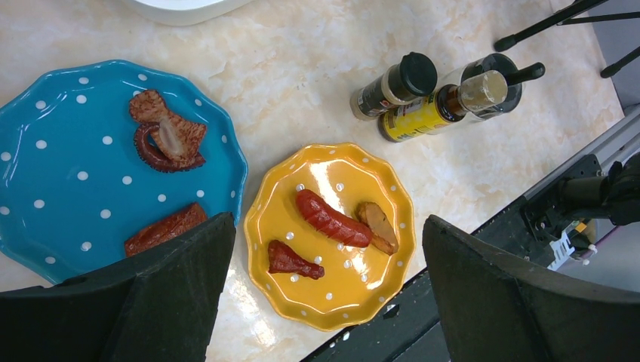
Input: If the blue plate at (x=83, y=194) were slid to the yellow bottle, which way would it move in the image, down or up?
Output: up
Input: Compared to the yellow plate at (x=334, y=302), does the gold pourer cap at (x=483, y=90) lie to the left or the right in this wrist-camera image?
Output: right
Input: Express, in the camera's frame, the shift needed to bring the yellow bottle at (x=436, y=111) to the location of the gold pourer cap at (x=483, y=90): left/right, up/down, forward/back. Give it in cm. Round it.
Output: right 2, up 1, back 5
